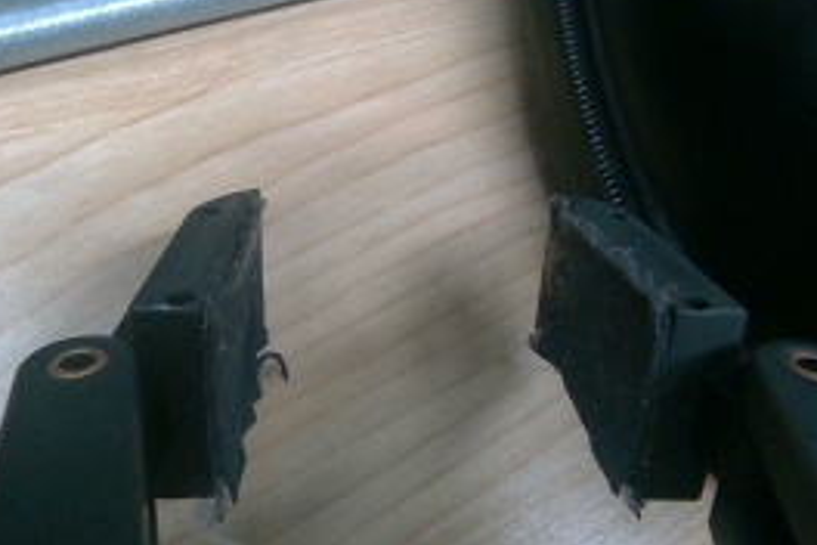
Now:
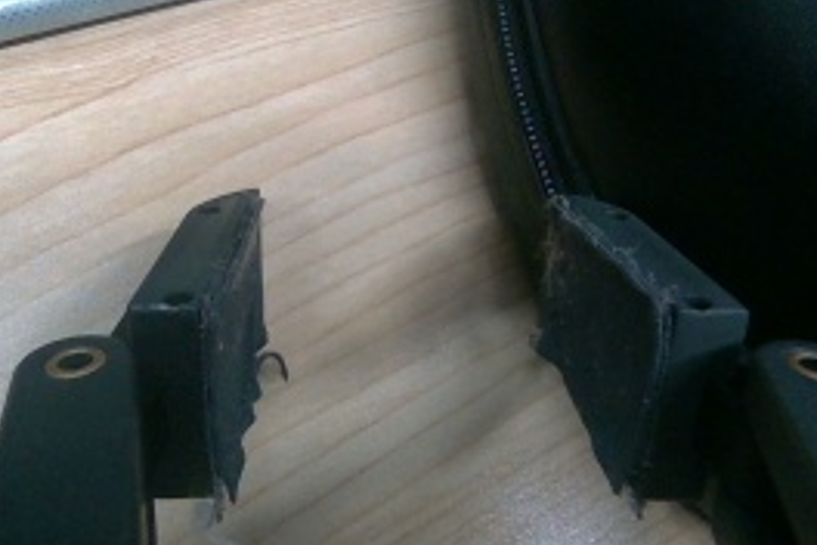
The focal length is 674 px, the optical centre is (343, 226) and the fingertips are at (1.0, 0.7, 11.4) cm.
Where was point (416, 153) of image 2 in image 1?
[483, 164]
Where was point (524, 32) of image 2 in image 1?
[595, 47]
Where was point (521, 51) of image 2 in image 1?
[592, 65]
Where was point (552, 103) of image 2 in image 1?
[618, 116]
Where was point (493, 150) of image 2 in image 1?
[558, 161]
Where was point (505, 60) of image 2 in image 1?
[570, 72]
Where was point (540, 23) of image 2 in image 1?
[611, 38]
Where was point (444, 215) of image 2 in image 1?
[510, 226]
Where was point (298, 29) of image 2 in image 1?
[364, 41]
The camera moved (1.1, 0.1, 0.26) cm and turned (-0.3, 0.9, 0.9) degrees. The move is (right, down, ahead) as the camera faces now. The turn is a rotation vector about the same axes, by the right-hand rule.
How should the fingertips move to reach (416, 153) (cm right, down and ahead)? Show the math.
In image 1: (483, 164)
Lens distortion: small
Corrected for the turn = (483, 164) rotated by (0.3, -0.9, -0.9) degrees = (471, 159)
Disparity in x = 471 − 416 = 55 px
Pixels from centre = 471 − 343 = 128 px
Depth = (focal length × move right − pixels from centre × move ahead) ÷ disparity = (674 × 1.1 − 128 × 0.26) ÷ 55 = (741.4 − 33.28) ÷ 55 = 708.12 ÷ 55 = 12.9 cm
Right of the camera = (x − centre x) × depth ÷ focal length = (416 − 343) × 12.9 ÷ 674 = 1.4 cm
Down from the camera = (y − centre y) × depth ÷ focal length = (153 − 226) × 12.9 ÷ 674 = -1.4 cm
From the fingertips = (right, down, depth) − fingertips = (1.4, -1.4, 12.9) − (1.0, 0.7, 11.4) = (0.4, -2.1, 1.5) cm
If I closed now, would that point be between the fingertips? no
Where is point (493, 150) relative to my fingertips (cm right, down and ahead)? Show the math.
In image 1: (558, 161)
Lens distortion: small
Corrected for the turn = (558, 161) rotated by (0.3, -0.9, -0.9) degrees = (545, 154)
Disparity in x = 545 − 493 = 52 px
Pixels from centre = 545 − 343 = 202 px
Depth = (focal length × move right − pixels from centre × move ahead) ÷ disparity = (674 × 1.1 − 202 × 0.26) ÷ 52 = (741.4 − 52.52) ÷ 52 = 688.88 ÷ 52 = 13.2 cm
Right of the camera = (x − centre x) × depth ÷ focal length = (493 − 343) × 13.2 ÷ 674 = 2.9 cm
Down from the camera = (y − centre y) × depth ÷ focal length = (150 − 226) × 13.2 ÷ 674 = -1.5 cm
From the fingertips = (right, down, depth) − fingertips = (2.9, -1.5, 13.2) − (1.0, 0.7, 11.4) = (1.9, -2.2, 1.8) cm
If I closed now, would that point be between the fingertips? no
